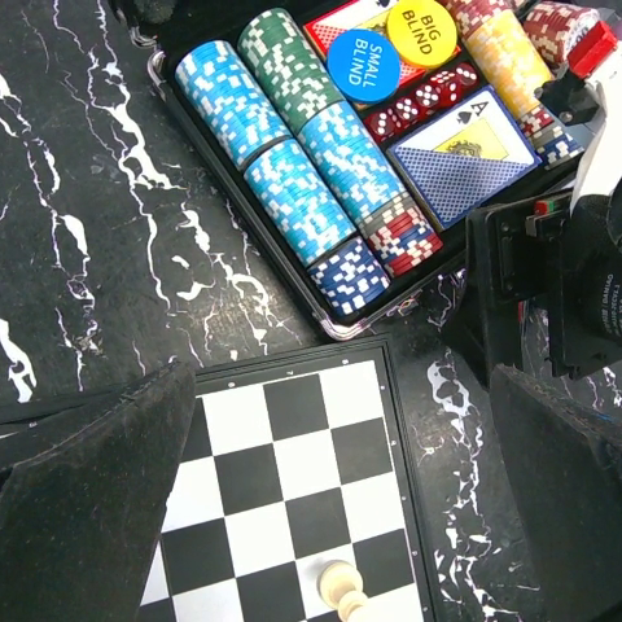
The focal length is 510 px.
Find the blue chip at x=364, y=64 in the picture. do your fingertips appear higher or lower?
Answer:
Lower
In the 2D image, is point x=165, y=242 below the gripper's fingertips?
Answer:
No
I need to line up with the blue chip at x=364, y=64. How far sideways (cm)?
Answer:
Right: 1.2 cm
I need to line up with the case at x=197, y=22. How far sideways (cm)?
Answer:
Left: 8.8 cm
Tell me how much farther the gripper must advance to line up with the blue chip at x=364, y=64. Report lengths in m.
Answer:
Roughly 0.255 m
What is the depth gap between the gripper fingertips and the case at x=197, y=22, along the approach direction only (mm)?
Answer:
Roughly 243 mm
